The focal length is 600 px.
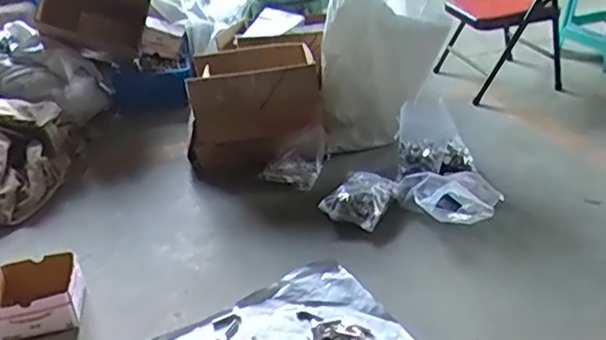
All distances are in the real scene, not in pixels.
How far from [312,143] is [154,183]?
45.5cm

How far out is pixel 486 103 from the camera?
1738mm

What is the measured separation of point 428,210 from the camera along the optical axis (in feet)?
4.314

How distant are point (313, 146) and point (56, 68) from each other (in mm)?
856

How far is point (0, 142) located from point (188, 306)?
77.5 cm

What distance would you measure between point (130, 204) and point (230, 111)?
1.145 ft

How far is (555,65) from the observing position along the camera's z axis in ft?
5.368

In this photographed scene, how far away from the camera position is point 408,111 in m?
1.433

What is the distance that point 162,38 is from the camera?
6.674 feet

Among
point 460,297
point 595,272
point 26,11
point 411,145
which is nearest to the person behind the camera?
point 595,272

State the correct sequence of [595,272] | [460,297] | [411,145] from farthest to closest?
[411,145] > [460,297] > [595,272]

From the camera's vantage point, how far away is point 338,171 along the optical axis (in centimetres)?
146.7

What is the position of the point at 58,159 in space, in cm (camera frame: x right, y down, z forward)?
(-68.7, -3.0, 167.0)

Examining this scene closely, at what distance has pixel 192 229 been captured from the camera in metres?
1.410

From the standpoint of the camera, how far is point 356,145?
167.5 centimetres

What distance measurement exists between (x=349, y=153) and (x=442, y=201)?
455mm

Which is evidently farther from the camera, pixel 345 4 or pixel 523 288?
pixel 345 4

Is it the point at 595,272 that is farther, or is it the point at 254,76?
the point at 254,76

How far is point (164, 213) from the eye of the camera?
1.489 metres

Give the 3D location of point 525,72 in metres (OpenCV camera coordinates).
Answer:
(0.674, -0.294, 1.802)

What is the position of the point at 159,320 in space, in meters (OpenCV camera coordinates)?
(-0.273, 0.286, 1.133)

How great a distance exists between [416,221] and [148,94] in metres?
1.084

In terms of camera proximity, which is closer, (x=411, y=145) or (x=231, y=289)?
(x=231, y=289)
